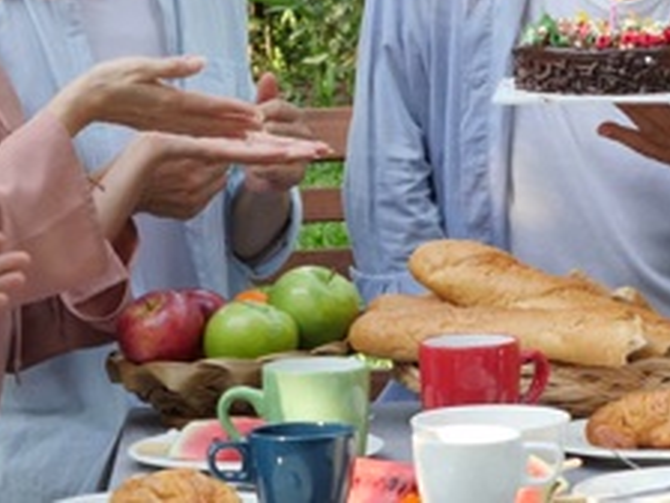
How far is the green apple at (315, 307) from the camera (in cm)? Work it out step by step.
Opposite edges: (291, 267), (341, 341)
Real size ≈ 11.4 cm
Size in pixels = √((341 − 291)² + (341 − 267)²) = 89 px
Focal length ≈ 2700 px
Depth = focal length × real size ÷ size in pixels = 2700 × 11.4 ÷ 89 = 345.8 cm
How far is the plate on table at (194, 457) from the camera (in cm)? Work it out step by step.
Opposite edges: (125, 458), (377, 436)
Real size ≈ 29.6 cm
Size in pixels = √((377 − 125)² + (458 − 436)²) = 253 px
Depth = focal length × real size ÷ size in pixels = 2700 × 29.6 ÷ 253 = 315.9 cm
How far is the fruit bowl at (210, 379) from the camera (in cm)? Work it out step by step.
Opposite edges: (112, 382), (393, 372)
Real size ≈ 34.2 cm
Size in pixels = √((393 − 112)² + (382 − 372)²) = 281 px
Depth = focal length × real size ÷ size in pixels = 2700 × 34.2 ÷ 281 = 328.6 cm
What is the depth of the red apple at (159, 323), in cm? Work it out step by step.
Opposite edges: (116, 327), (205, 326)
Real size ≈ 11.1 cm
Size in pixels = √((205 − 116)² + (327 − 326)²) = 89 px
Depth = focal length × real size ÷ size in pixels = 2700 × 11.1 ÷ 89 = 336.7 cm
